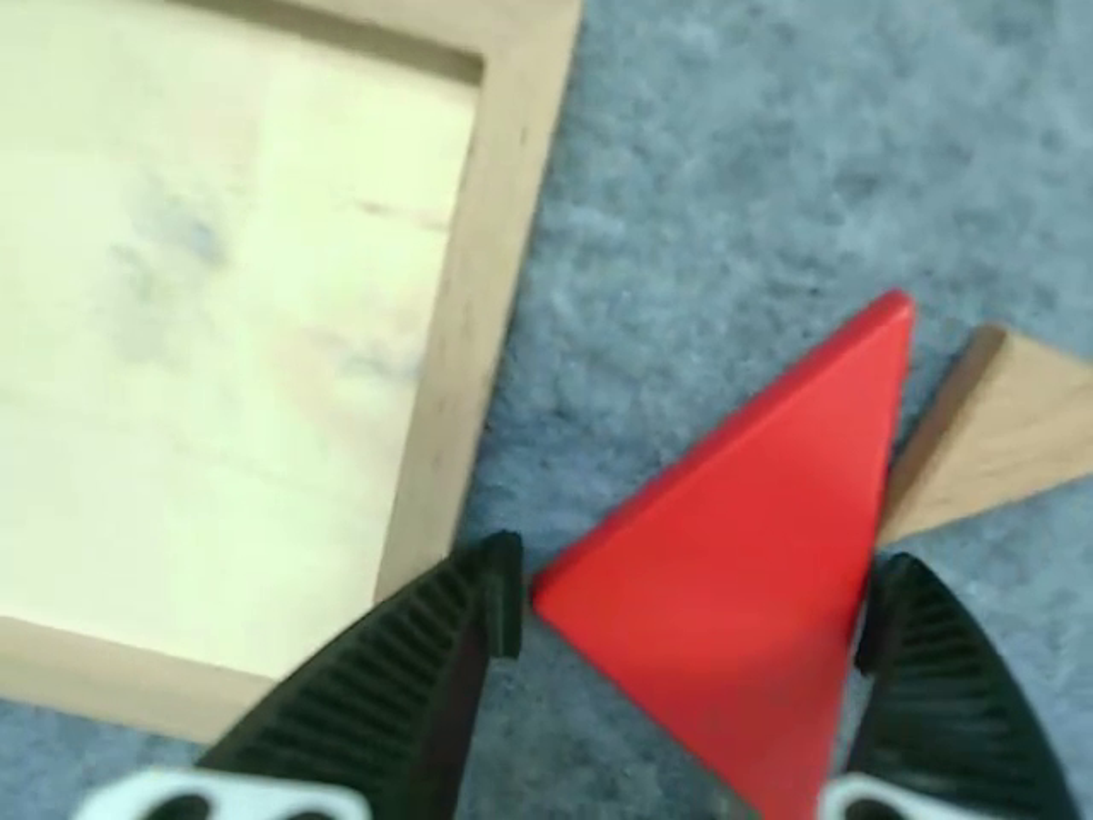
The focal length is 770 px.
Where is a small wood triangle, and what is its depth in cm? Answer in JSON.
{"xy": [1003, 436], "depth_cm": 10.1}
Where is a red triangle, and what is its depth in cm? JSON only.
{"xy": [711, 597], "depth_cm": 11.3}
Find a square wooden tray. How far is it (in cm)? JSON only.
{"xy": [270, 200], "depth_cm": 10.2}
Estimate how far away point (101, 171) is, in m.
0.101
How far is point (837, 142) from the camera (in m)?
0.099
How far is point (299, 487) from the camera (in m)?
0.115
